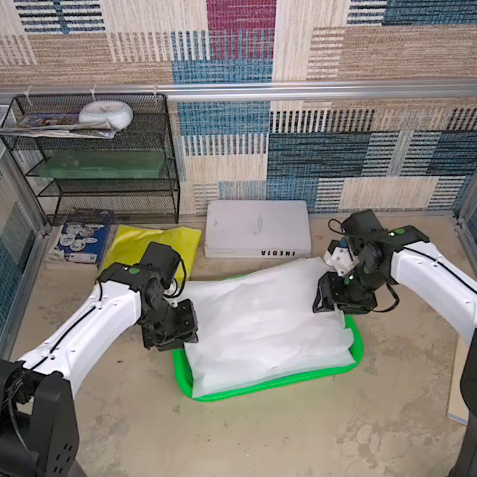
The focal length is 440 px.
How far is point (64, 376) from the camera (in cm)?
47.1
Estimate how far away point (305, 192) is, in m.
1.21
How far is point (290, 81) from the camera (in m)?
0.96
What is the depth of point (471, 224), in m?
1.24
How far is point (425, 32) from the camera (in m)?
0.88
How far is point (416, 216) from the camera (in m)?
1.25
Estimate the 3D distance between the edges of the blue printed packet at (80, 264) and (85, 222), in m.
0.13
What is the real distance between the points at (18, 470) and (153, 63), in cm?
78.5
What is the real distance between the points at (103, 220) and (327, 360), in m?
0.71
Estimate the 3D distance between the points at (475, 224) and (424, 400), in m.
0.56
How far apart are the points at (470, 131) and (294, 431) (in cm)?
81.8
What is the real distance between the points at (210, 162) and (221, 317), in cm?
43.2
